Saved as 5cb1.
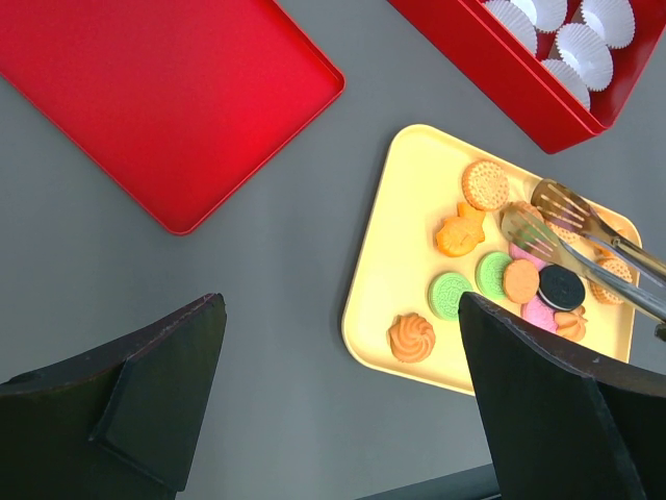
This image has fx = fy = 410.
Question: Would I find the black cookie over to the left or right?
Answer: right

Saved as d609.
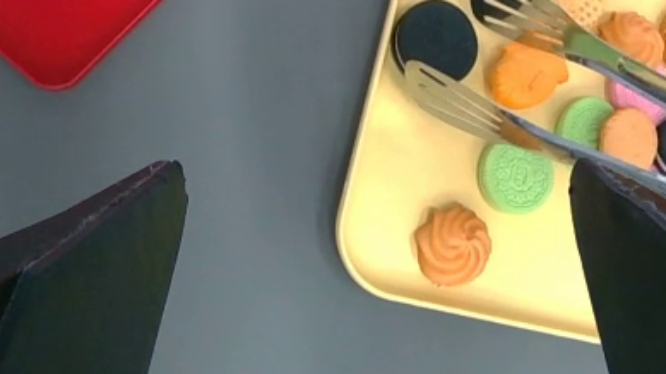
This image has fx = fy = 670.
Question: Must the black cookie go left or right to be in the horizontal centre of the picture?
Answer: left

